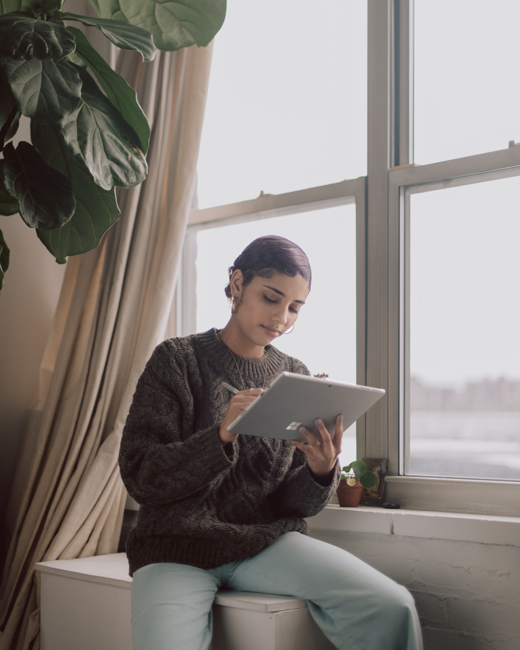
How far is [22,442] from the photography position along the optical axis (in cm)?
200

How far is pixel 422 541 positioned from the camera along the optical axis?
148 cm

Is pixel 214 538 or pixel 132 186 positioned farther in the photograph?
pixel 214 538

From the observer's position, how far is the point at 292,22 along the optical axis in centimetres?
206

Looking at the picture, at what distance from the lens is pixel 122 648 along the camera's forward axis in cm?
135

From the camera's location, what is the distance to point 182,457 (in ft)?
3.84

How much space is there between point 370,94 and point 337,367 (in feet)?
2.82

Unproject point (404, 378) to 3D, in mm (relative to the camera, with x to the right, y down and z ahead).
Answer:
(424, 157, 1714)

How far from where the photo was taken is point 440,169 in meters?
1.69

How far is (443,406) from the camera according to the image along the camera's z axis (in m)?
1.64

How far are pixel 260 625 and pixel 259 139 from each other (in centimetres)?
159

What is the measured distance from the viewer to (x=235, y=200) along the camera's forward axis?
2152 millimetres

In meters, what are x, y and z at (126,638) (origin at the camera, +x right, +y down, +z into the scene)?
(-0.31, 0.72, 1.35)

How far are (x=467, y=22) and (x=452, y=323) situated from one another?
89cm

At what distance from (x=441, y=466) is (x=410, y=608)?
56 cm

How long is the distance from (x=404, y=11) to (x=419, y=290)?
2.85ft

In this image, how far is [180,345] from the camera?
1.38m

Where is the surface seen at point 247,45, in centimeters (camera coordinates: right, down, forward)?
(-5, -104, 218)

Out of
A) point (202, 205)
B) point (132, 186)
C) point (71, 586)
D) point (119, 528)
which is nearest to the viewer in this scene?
point (132, 186)

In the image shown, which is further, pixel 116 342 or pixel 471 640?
pixel 116 342

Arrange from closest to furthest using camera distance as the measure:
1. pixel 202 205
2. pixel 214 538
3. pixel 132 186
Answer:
pixel 132 186 < pixel 214 538 < pixel 202 205

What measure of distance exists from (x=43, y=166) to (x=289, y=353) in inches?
42.8

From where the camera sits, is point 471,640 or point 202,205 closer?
point 471,640
